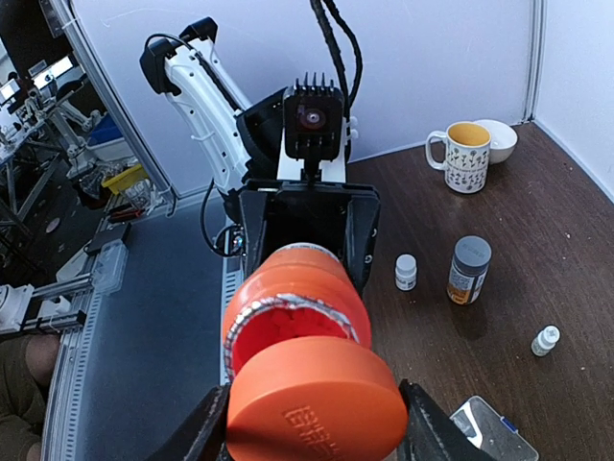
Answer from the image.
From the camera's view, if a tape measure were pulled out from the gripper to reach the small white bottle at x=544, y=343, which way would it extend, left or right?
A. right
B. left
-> A. right
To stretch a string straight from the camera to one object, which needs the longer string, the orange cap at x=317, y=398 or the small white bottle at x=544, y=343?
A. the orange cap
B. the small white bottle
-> B. the small white bottle
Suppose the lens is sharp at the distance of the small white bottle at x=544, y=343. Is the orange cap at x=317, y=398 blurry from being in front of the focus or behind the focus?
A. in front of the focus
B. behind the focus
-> A. in front of the focus
